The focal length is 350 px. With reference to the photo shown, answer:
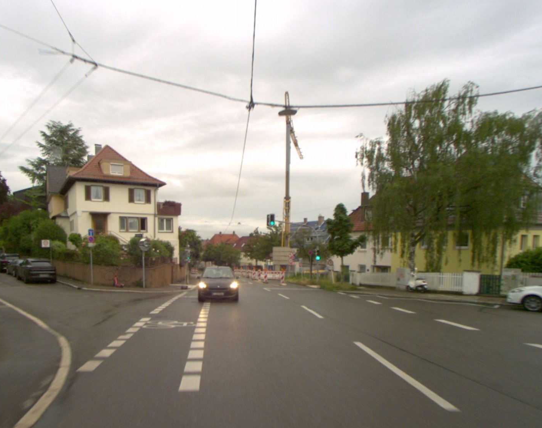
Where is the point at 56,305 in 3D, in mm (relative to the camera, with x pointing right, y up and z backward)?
(-8401, -3456, -11946)

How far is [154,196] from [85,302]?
21928 millimetres

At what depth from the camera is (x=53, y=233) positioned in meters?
26.9

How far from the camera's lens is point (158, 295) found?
17.7 m

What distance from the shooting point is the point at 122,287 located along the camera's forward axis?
19693mm

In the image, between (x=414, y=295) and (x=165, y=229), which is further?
(x=165, y=229)

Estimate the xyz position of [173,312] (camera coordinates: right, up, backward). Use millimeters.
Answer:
(-3250, -3207, -10777)

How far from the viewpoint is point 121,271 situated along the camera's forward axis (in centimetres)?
2071

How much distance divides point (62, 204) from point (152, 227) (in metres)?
12.5

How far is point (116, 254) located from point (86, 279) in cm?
455

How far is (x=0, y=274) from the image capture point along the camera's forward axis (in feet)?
83.2

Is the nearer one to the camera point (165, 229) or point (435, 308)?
point (435, 308)

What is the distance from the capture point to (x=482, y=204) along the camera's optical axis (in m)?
22.4

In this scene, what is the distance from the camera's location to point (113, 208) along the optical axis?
102ft

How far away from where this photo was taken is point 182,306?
1261cm

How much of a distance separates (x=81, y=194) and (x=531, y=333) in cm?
3111

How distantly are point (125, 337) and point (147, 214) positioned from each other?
27886 millimetres

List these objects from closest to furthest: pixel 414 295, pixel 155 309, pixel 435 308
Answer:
1. pixel 155 309
2. pixel 435 308
3. pixel 414 295

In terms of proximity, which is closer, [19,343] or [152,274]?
[19,343]

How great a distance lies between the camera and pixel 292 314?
34.4ft

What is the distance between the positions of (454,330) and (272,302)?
6474 mm

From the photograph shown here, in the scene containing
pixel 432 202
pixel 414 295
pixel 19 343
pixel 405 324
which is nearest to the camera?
pixel 19 343

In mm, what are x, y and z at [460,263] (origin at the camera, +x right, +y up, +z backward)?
(13507, -3950, -29112)
